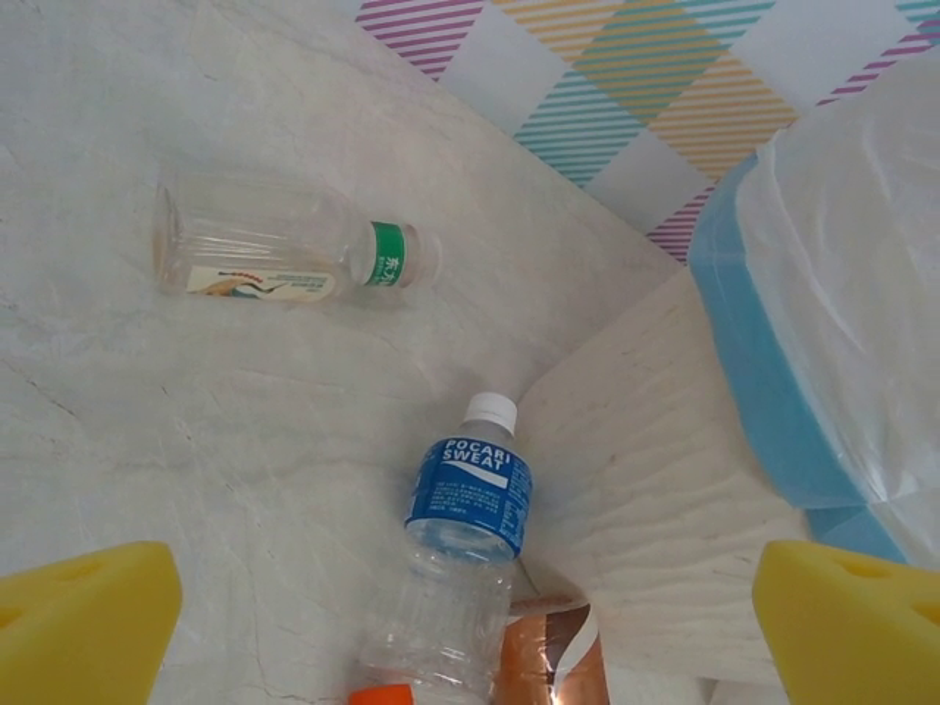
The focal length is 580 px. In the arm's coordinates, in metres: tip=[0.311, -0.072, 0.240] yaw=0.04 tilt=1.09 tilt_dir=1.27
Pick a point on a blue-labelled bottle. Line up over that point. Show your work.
Blue-labelled bottle: pixel (467, 507)
Spot straight below the gripper: (198, 650)
Gap right in the image: about 0.102 m
Gap up in the image: about 0.064 m
Image right, in the arm's axes = (cos(yaw), sin(yaw)) = (cos(0.04), sin(0.04)) = (0.999, 0.040)
Image up, in the arm's axes = (-sin(yaw), cos(yaw)) = (-0.040, 0.999)
Move = gap right * image right + gap up * image up = 0.102 * (0.999, 0.040) + 0.064 * (-0.040, 0.999) = (0.099, 0.068) m
Target = tip + move = (0.311, -0.072) + (0.099, 0.068) = (0.410, -0.004) m
Length of the move = sqrt(0.099^2 + 0.068^2) = 0.120 m
Lined up before moving (within 0.02 m)? 0.120 >= 0.02, so no
